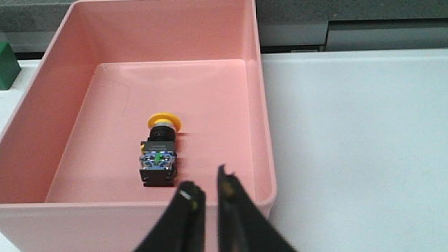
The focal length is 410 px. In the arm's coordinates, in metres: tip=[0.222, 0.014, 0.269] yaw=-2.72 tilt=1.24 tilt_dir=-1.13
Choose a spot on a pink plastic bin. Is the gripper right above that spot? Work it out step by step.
Pink plastic bin: pixel (57, 185)
Where the gripper would land: (212, 214)
Error right in the picture ≈ -0.181 m
Error up in the picture ≈ 0.213 m
Picture right, in the arm's axes = (cos(yaw), sin(yaw)) = (cos(-2.72), sin(-2.72)) = (-0.912, -0.409)
Picture up, in the arm's axes = (-sin(yaw), cos(yaw)) = (0.409, -0.912)
Move = error right · picture right + error up · picture up = -0.181 · (-0.912, -0.409) + 0.213 · (0.409, -0.912) = (0.252, -0.120) m
Goal = tip + move = (0.222, 0.014) + (0.252, -0.120) = (0.474, -0.106) m
Distance to move = √(0.252² + (-0.120)²) = 0.279 m
Lined up (within 0.02 m)? 0.279 ≥ 0.02, so no
